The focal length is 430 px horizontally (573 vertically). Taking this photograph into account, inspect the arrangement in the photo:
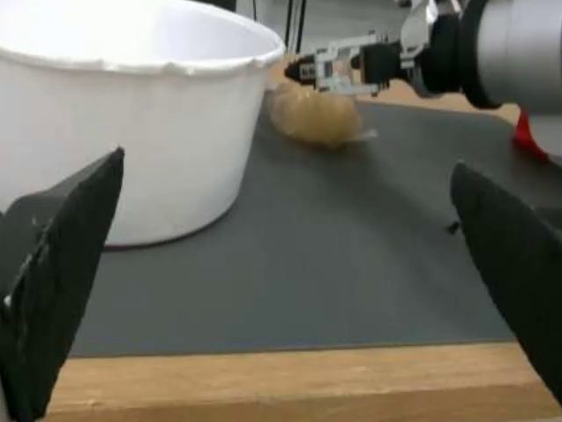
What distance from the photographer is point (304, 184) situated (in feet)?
1.357

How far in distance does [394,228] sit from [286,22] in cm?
248.3

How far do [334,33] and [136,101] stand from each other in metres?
2.962

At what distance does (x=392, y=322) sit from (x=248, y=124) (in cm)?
14.0

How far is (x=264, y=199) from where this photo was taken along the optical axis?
37.5cm

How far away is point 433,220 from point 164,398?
0.951 feet

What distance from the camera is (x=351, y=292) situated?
304 mm

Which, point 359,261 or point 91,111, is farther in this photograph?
point 359,261

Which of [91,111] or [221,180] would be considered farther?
[221,180]

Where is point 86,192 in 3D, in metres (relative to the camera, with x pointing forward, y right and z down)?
(0.103, -0.048, -0.003)

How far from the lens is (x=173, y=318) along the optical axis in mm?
251

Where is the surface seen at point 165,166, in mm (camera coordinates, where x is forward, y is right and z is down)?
(270, -74, -22)

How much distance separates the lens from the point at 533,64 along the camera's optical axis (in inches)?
11.44

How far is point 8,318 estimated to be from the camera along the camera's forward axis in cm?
7.5

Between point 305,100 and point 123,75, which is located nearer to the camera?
point 123,75

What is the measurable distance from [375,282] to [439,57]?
0.489 ft

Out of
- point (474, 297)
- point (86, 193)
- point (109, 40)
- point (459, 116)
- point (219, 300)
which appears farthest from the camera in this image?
point (459, 116)

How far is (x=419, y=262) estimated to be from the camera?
0.353 m

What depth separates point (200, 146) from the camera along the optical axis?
0.277 metres

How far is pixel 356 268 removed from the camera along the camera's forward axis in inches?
12.90

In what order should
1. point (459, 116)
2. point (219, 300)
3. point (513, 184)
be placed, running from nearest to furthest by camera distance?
point (219, 300), point (513, 184), point (459, 116)

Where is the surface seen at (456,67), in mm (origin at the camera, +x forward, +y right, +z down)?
(345, 139, -86)

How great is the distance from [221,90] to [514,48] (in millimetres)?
201
